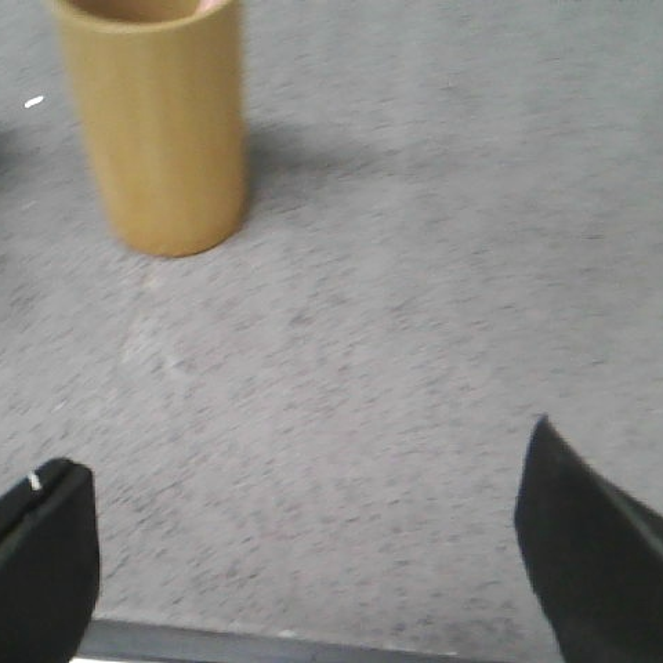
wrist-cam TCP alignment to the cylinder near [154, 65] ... Left by 2.3 inches and up by 2.7 inches.
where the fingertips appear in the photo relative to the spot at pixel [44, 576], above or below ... Above.
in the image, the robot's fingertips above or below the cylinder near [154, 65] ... Below.
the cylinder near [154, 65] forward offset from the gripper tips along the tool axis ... 7.5 inches.
